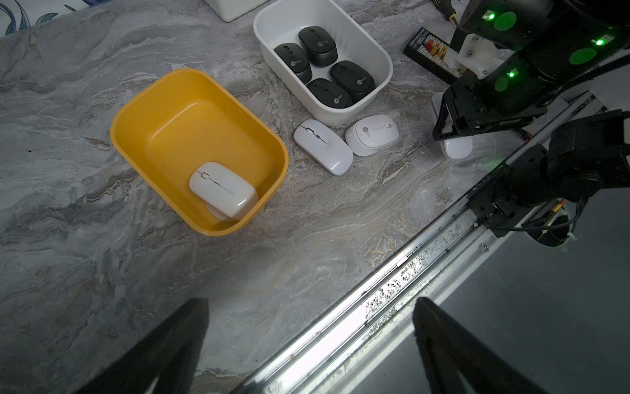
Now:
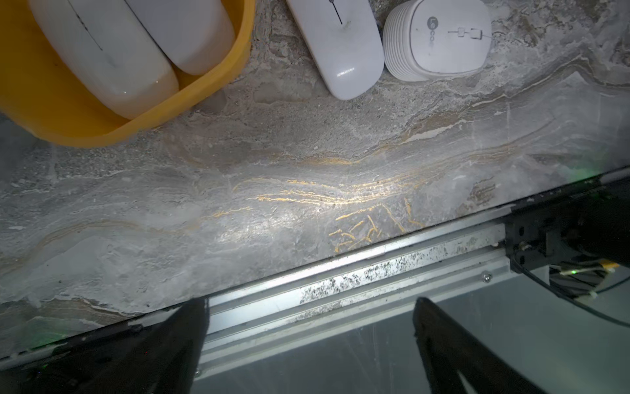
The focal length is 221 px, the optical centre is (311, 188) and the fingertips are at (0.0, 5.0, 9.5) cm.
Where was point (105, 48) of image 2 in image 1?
[227, 189]
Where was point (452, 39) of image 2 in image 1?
[378, 131]
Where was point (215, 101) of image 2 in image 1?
[275, 200]
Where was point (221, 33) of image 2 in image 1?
[275, 168]
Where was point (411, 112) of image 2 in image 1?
[378, 168]
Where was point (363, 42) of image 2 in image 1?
[339, 147]
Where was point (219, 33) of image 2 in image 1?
[274, 168]
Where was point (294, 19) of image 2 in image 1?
[304, 150]
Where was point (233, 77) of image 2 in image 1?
[282, 185]
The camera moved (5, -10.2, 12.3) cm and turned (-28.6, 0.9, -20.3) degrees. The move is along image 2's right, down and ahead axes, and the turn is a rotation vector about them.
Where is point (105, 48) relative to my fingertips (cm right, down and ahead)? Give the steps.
Same point in image 1: (227, 189)
Lens distortion: small
Without the rotation = (227, 189) rotated by (28.6, -0.9, 20.3) degrees = (236, 33)
Disparity in x = 236 − 105 = 131 px
Pixels from centre = 236 − 311 = -75 px
Depth = (focal length × move right − pixels from centre × move ahead) / disparity = (221 × 5 − (-75) × 12.3) / 131 = (1105 − (-922.5)) / 131 = 2027.5 / 131 = 15.5 cm
Right of the camera ≈ -14.6 cm
Down from the camera ≈ -9.3 cm
From the fingertips = (right, down, depth) − fingertips = (-14.6, -9.3, 15.5) − (0.0, 5.0, 9.5) = (-14.6, -14.3, 6.0) cm
Between the fingers? no
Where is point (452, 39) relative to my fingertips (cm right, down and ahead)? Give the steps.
Same point in image 1: (378, 131)
Lens distortion: small, but non-square pixels can throw off triangulation
Depth ≈ 18.1 cm
Right of the camera ≈ 11.7 cm
Down from the camera ≈ -11.4 cm
From the fingertips = (right, down, depth) − fingertips = (11.7, -11.4, 18.1) − (0.0, 5.0, 9.5) = (11.7, -16.4, 8.6) cm
Between the fingers? no
